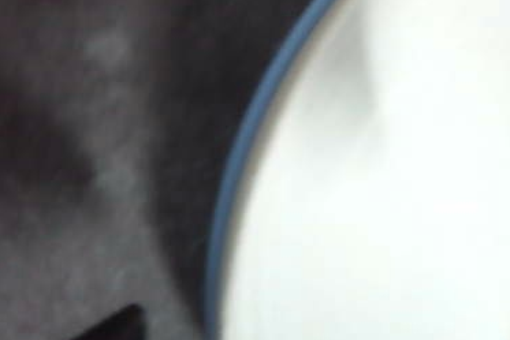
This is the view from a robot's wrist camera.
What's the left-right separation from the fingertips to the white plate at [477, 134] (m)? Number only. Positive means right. 0.044
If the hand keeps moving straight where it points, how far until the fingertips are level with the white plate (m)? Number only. 0.080
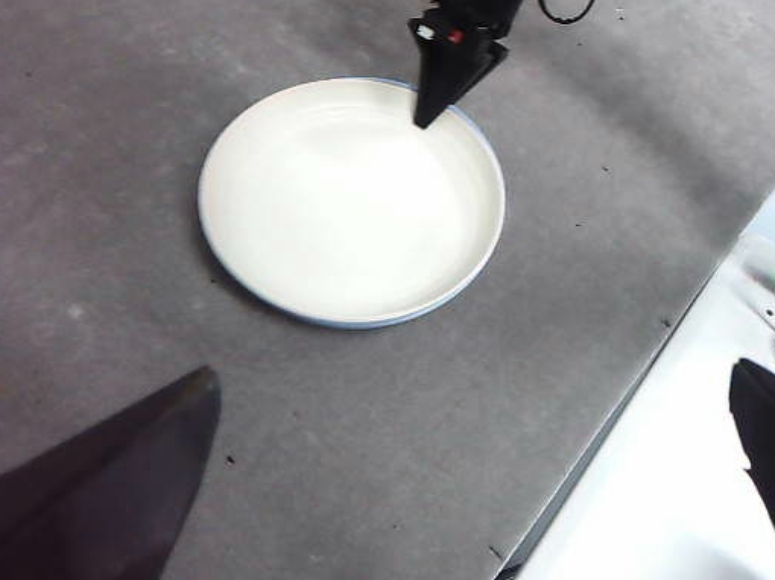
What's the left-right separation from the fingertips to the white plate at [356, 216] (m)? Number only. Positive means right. -0.092
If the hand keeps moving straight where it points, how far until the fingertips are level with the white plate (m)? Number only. 0.377
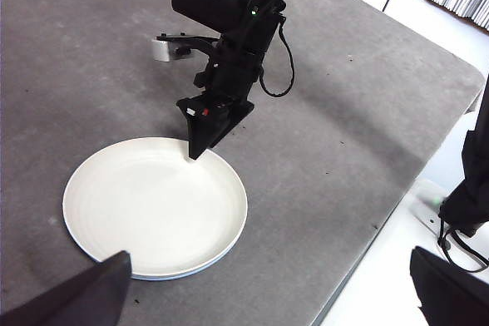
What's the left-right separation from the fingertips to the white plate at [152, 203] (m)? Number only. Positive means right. -0.150
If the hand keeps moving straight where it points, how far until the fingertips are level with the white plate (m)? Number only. 0.319
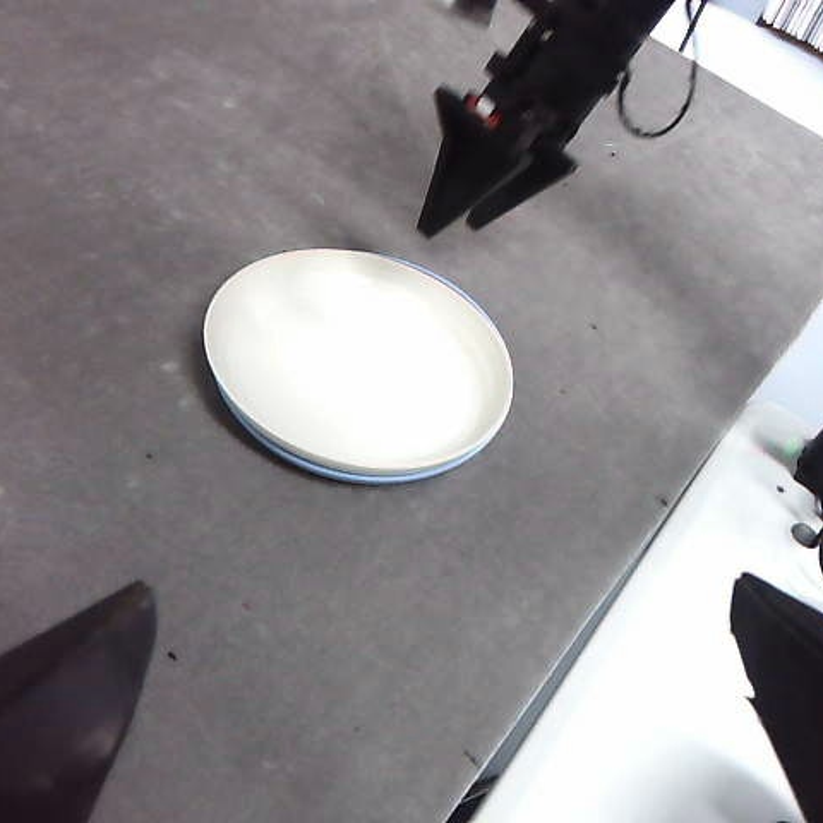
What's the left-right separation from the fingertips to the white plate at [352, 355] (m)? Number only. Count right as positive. -0.066
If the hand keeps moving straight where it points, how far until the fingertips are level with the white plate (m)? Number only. 0.410
